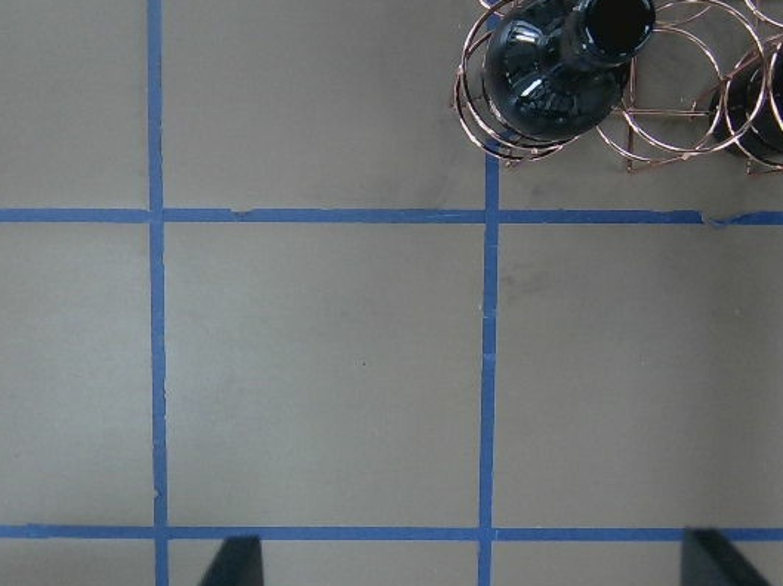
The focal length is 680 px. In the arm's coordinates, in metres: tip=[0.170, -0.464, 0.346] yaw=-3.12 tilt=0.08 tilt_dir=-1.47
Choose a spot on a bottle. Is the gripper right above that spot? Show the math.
Bottle: at (555, 68)
Going straight down, the gripper lands at: (437, 364)
Offset right in the picture ≈ 0.050 m
Offset up in the picture ≈ 0.157 m
Picture right, in the arm's axes = (cos(yaw), sin(yaw)) = (cos(-3.12), sin(-3.12)) = (-1.000, -0.022)
Picture up, in the arm's axes = (-sin(yaw), cos(yaw)) = (0.022, -1.000)
Move = offset right × picture right + offset up × picture up = 0.050 × (-1.000, -0.022) + 0.157 × (0.022, -1.000) = (-0.047, -0.158) m
New position = tip + move = (0.170, -0.464) + (-0.047, -0.158) = (0.123, -0.622) m
Distance to move = √((-0.047)² + (-0.158)²) = 0.165 m
Lined up (within 0.02 m)? 0.165 ≥ 0.02, so no
